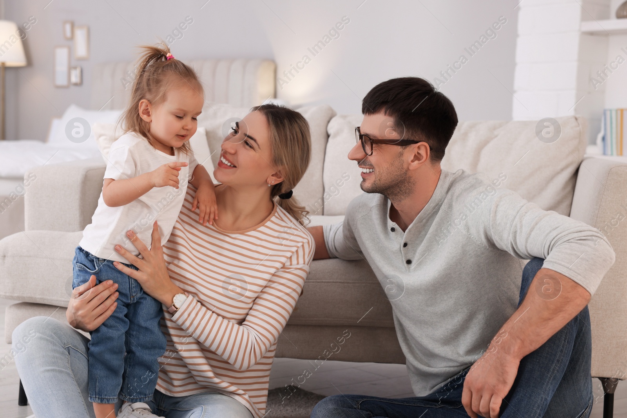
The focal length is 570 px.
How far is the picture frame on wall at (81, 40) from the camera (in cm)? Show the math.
Edges: (81, 25), (81, 59)
Actual span: about 32.2 cm
Apparent span = 59 - 25 = 34 px
Distance from the camera = focal length * actual span / apparent span = 570 * 32.2 / 34 = 539.8 cm
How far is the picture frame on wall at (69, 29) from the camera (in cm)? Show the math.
Edges: (68, 20), (68, 39)
Actual span: about 18.2 cm
Apparent span = 39 - 20 = 19 px
Distance from the camera = focal length * actual span / apparent span = 570 * 18.2 / 19 = 546.0 cm
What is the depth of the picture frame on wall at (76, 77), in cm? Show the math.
Edges: (76, 66), (76, 85)
Actual span: about 18.9 cm
Apparent span = 85 - 66 = 19 px
Distance from the camera = focal length * actual span / apparent span = 570 * 18.9 / 19 = 567.0 cm
